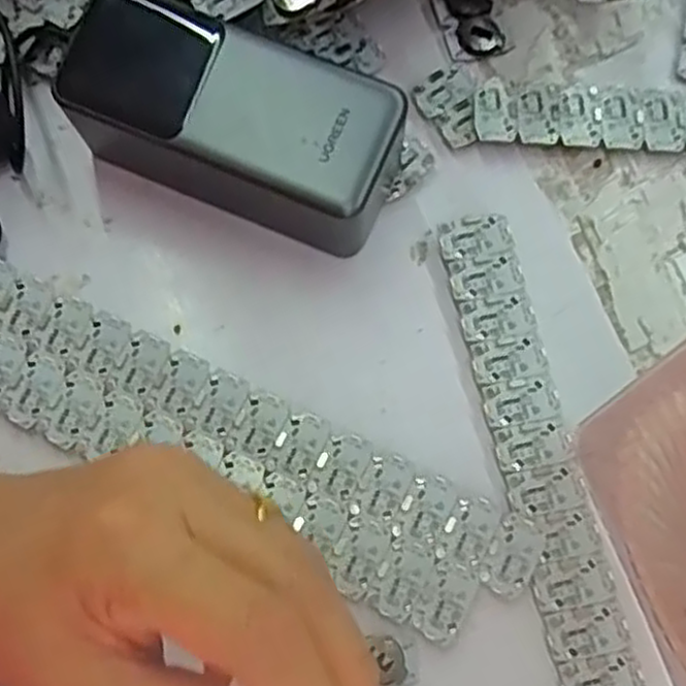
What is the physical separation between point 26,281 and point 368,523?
0.561ft

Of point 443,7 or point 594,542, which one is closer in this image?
point 594,542

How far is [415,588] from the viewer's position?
28.6 cm

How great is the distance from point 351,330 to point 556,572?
124 mm

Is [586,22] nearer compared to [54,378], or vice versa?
[54,378]

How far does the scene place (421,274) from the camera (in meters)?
0.340

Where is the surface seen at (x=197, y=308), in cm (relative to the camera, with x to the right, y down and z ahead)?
(-6.1, -1.3, 32.8)

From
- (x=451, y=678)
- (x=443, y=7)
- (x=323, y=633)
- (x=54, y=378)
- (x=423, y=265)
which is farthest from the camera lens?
(x=443, y=7)

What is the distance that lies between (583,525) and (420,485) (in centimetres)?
6.3

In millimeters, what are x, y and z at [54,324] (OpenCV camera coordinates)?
(-118, -7, 315)

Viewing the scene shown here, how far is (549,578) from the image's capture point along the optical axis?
29.1cm

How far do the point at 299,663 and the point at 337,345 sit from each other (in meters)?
0.170

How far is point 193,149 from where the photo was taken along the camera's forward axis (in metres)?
0.303

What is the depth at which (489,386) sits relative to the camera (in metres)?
0.318

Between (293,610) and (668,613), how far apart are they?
6.61 inches

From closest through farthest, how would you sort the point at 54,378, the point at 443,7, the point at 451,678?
the point at 451,678 < the point at 54,378 < the point at 443,7

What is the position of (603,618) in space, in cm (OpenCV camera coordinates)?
(9.7, 10.3, 28.8)

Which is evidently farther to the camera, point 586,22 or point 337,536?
point 586,22

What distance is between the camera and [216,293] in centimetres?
33.1

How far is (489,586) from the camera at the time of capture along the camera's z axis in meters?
0.288

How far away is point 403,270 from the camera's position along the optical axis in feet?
1.117

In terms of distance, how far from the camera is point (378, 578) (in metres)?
0.287

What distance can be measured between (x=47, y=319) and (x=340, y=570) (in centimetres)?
15.6
